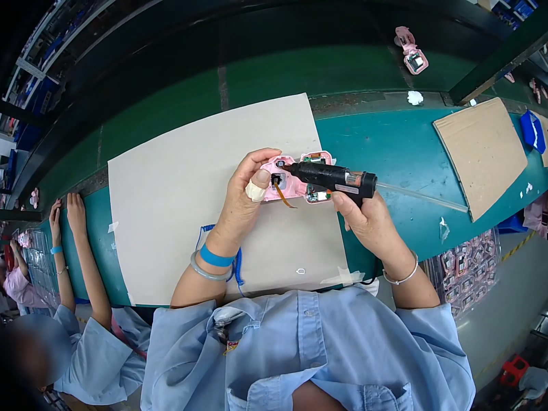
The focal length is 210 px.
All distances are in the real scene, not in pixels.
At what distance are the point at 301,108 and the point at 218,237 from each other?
26.8 cm

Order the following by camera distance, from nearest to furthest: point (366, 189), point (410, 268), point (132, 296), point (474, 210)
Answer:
1. point (366, 189)
2. point (410, 268)
3. point (474, 210)
4. point (132, 296)

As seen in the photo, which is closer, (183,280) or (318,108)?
(183,280)

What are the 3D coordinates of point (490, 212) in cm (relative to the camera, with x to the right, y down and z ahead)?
(51.6, 2.2, 29.9)

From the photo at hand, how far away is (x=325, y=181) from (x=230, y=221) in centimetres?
13.4

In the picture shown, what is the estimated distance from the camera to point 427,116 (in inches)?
13.08

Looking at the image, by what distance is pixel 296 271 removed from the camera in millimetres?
348

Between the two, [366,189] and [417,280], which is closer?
[366,189]

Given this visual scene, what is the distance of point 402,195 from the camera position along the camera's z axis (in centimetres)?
33.5

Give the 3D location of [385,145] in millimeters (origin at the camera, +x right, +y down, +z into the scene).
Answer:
(207, -112, 342)

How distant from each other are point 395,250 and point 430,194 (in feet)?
0.613

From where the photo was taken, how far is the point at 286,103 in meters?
0.358

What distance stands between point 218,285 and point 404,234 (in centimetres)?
34.2

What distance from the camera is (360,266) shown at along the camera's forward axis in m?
0.338

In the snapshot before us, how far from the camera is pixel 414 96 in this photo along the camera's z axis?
0.337 metres

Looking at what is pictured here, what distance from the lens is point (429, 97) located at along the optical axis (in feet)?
1.093

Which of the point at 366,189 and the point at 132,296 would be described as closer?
the point at 366,189

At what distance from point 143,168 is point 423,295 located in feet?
1.914

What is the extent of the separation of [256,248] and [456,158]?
1.467ft

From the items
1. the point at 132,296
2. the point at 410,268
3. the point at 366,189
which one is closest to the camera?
the point at 366,189

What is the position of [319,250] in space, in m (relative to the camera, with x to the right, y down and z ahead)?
(0.076, 0.077, 0.347)

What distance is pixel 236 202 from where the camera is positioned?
0.272 m

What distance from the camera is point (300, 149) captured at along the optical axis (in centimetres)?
35.7
